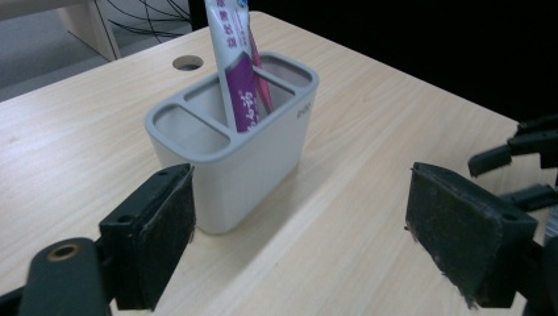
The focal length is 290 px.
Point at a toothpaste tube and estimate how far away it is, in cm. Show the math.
Position in the image: (230, 32)
Edges: (218, 67), (250, 61)
Span in pixels = √((250 − 218)² + (67 − 61)²) = 33 px
True span ≈ 2.8 cm
Depth = focal length × true span / span in pixels = 290 × 2.8 / 33 = 24.6 cm
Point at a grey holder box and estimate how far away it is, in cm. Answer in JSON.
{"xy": [242, 161], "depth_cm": 21.2}
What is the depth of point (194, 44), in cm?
51.5
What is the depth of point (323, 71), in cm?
48.3
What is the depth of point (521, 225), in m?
0.06
